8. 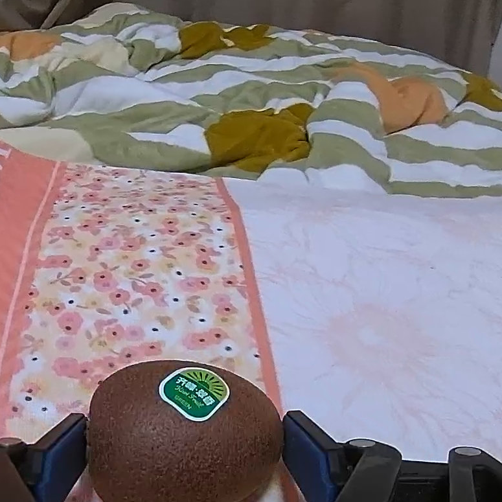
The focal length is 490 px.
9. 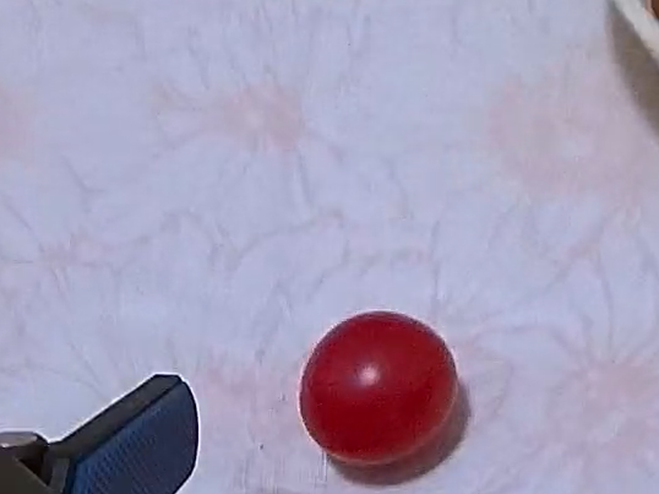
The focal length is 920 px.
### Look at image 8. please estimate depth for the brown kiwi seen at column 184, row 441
It's about 13.0 centimeters away.

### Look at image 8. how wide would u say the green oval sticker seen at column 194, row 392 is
Roughly 1.8 centimeters.

